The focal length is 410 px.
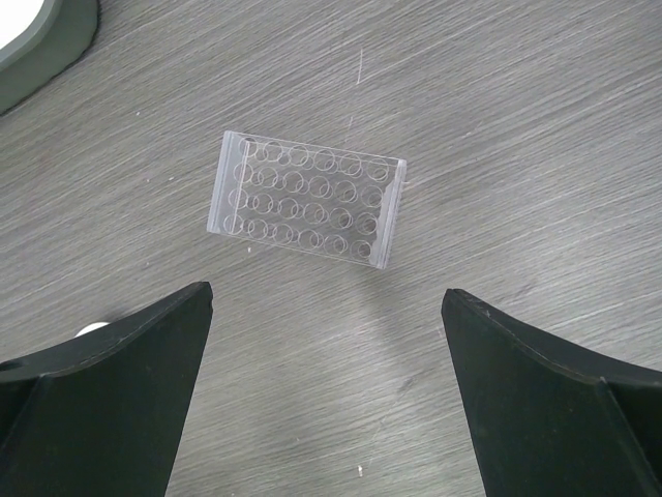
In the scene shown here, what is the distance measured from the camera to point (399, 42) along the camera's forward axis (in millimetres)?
302

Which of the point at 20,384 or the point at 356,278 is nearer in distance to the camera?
the point at 20,384

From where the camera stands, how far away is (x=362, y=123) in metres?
0.308

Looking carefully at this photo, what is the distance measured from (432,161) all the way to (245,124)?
0.494 feet

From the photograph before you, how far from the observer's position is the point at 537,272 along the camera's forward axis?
11.36 inches

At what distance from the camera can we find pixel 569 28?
0.924 feet

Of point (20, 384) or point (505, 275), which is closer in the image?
point (20, 384)

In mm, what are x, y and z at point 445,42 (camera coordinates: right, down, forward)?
(83, -151, 296)

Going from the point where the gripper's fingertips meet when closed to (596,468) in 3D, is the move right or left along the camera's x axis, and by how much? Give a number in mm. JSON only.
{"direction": "right", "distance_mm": 47}

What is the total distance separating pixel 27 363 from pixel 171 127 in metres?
0.299

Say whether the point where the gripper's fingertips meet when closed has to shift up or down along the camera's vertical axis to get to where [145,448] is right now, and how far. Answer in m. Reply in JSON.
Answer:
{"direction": "down", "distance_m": 0.031}

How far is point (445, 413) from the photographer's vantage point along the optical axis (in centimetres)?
30.2

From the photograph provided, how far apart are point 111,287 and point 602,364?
365mm

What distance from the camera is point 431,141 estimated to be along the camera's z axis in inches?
11.79

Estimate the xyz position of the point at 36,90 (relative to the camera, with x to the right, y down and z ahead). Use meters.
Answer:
(-0.265, -0.141, 0.359)

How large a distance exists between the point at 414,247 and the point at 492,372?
0.667ft

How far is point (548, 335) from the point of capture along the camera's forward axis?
0.314ft

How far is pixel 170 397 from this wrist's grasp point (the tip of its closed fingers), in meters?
0.061

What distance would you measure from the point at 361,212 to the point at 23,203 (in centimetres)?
30.8

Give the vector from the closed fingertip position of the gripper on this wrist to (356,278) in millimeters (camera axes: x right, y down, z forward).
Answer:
(21, 5, 163)

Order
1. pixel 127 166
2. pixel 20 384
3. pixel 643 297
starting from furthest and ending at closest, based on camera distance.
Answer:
pixel 127 166 → pixel 643 297 → pixel 20 384

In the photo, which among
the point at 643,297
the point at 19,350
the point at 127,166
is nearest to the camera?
the point at 643,297

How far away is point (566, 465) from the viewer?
7.3 cm

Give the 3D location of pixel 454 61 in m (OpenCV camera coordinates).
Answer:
(0.090, -0.137, 0.295)

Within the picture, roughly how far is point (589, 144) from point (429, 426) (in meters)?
0.233

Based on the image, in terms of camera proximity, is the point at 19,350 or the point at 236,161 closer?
the point at 236,161

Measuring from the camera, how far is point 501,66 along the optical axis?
0.951ft
